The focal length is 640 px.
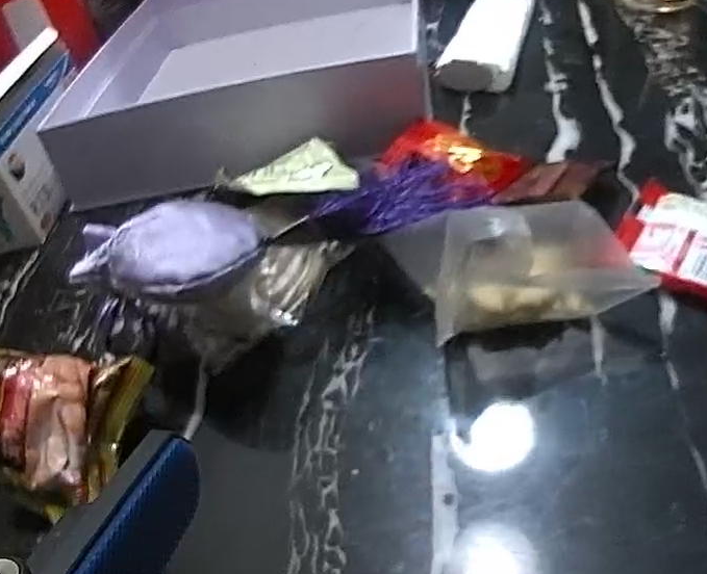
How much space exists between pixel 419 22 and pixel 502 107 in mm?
69

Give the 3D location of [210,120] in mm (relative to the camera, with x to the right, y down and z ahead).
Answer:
(-76, -85, 319)

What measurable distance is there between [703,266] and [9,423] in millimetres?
262

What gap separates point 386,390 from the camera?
0.753 ft

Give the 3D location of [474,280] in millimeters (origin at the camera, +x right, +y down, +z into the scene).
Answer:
(41, -2, 214)

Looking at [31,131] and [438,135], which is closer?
[438,135]

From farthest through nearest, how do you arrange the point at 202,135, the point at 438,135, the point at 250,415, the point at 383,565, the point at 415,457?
the point at 202,135
the point at 438,135
the point at 250,415
the point at 415,457
the point at 383,565

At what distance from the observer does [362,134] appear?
0.322 meters

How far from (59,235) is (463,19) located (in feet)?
1.034

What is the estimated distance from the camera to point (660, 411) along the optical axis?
0.196 meters

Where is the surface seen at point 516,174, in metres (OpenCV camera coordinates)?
(0.070, -0.049, 0.267)

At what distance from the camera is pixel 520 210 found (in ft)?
0.734

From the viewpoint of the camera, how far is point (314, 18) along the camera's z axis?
486mm

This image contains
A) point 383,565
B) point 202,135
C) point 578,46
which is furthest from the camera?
point 578,46

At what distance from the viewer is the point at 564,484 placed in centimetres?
18.8

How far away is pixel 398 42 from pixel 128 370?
0.301m

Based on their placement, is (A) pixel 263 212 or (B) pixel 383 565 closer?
(B) pixel 383 565

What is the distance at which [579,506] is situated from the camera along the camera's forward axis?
0.181 metres

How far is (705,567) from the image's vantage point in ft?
0.508

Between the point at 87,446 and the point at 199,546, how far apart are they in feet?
0.168

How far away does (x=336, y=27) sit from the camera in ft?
1.525

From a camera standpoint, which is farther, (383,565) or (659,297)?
(659,297)

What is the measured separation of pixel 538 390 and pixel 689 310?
6.9cm
